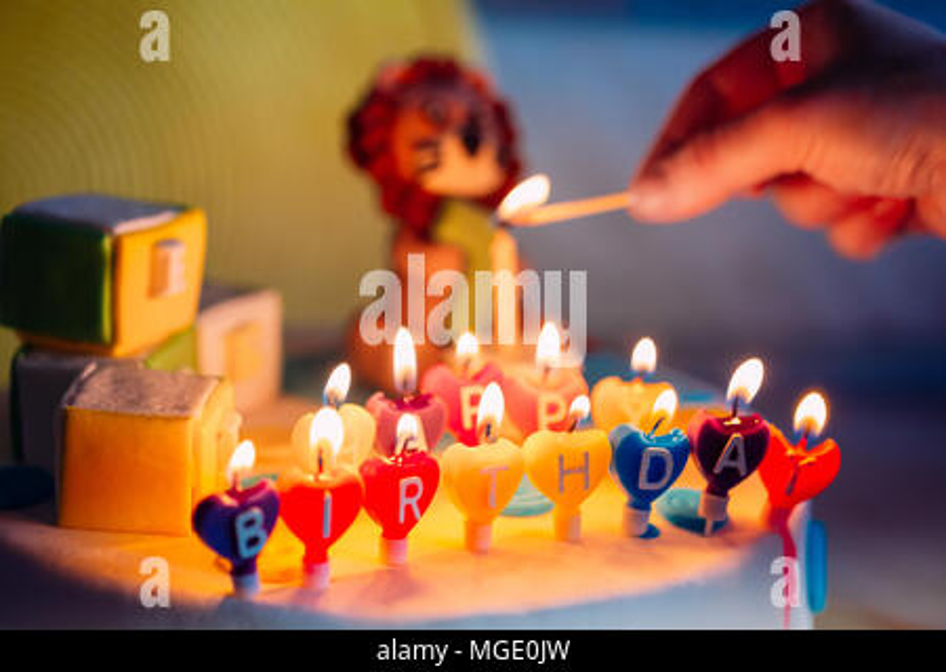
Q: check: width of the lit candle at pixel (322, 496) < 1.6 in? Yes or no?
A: Yes.
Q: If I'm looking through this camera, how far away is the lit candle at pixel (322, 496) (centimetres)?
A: About 41.8 cm.
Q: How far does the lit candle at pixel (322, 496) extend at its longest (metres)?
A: About 0.049 m.
